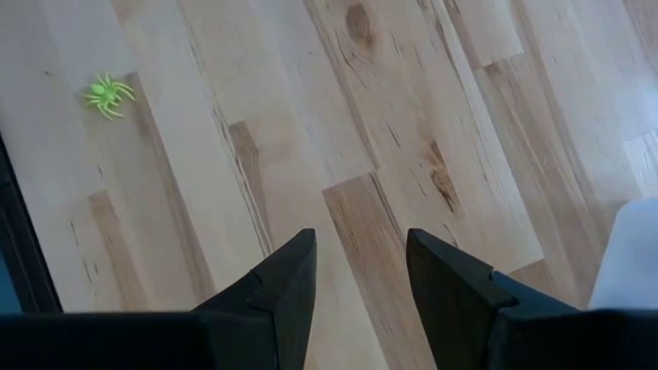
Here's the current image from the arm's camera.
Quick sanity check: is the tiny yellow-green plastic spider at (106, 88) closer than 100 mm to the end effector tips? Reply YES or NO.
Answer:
NO.
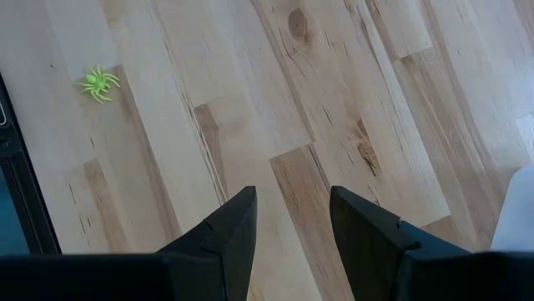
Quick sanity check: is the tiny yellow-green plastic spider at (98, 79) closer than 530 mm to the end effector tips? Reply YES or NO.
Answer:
YES.
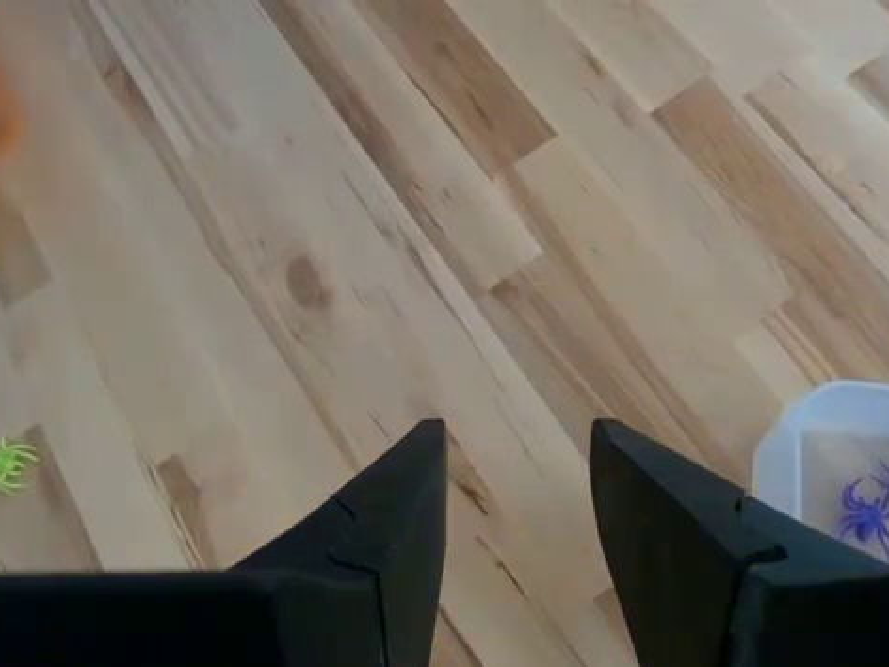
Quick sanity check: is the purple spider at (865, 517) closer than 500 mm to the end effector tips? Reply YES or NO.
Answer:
YES.
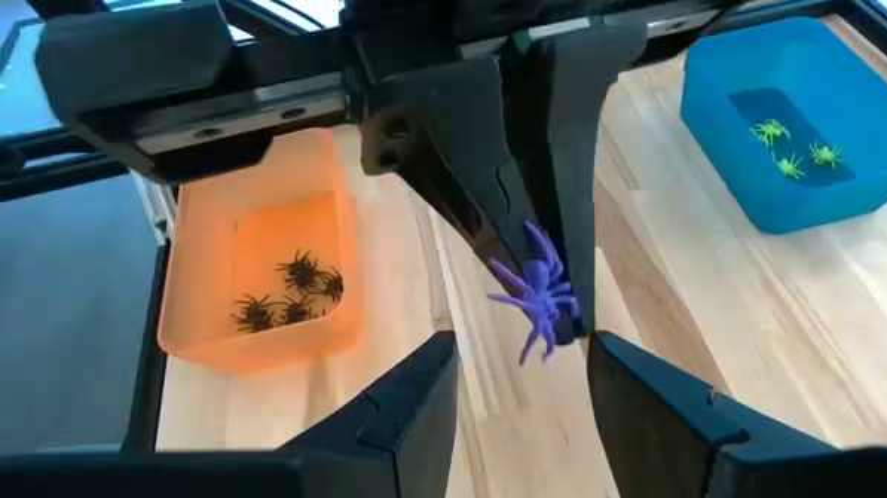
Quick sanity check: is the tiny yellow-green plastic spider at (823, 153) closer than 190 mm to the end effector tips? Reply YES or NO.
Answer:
NO.
